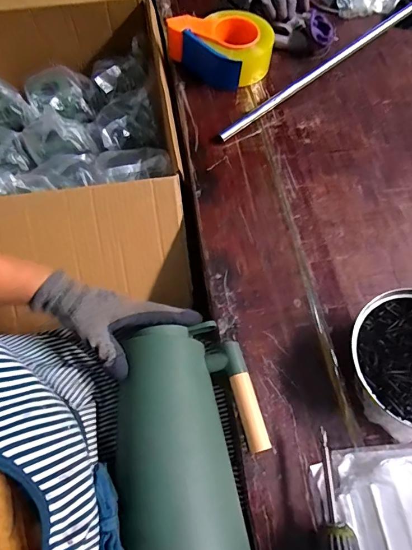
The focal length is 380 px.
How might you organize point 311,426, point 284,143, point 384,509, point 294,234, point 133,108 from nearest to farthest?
point 384,509 < point 311,426 < point 294,234 < point 284,143 < point 133,108

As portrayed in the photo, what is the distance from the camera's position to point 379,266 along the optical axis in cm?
51.3

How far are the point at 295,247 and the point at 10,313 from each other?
40.0 cm

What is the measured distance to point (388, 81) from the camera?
0.67 metres

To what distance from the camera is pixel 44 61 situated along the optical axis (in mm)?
886

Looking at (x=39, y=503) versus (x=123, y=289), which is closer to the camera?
(x=39, y=503)

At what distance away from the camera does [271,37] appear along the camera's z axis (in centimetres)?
62.8

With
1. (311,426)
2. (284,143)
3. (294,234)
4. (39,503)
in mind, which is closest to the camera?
(39,503)

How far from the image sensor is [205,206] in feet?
1.80

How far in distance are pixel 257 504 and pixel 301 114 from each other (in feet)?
1.88

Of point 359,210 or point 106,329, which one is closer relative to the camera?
point 106,329

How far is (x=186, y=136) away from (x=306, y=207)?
221 millimetres

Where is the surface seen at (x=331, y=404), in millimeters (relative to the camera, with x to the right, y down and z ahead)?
(144, 149, 437)

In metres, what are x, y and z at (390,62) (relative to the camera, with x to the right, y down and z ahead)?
(0.336, -0.385, 0.685)

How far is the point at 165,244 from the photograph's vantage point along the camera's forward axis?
56.3cm

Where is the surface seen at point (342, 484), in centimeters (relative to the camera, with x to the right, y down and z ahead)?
(14.3, 21.8, 39.6)

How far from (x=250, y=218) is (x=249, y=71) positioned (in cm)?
27.4

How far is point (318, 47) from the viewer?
673mm

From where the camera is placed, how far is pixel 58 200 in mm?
533

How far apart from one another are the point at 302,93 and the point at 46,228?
468 mm

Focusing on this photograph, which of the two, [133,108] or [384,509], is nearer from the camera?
[384,509]

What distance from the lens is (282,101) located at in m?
0.62

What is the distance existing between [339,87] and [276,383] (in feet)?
1.72
